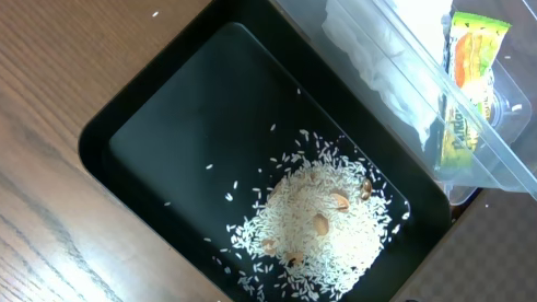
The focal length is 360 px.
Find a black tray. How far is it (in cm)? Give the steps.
Pixel: (187, 119)
Edges: (153, 61), (389, 297)
Span in pixels = sqrt((389 - 153)^2 + (297 - 61)^2) = 334 px
Real span ≈ 28.1 cm
Depth = focal length * real span / span in pixels = 360 * 28.1 / 334 = 30.3 cm
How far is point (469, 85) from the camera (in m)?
0.328
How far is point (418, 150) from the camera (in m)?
0.320
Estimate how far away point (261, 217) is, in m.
0.314
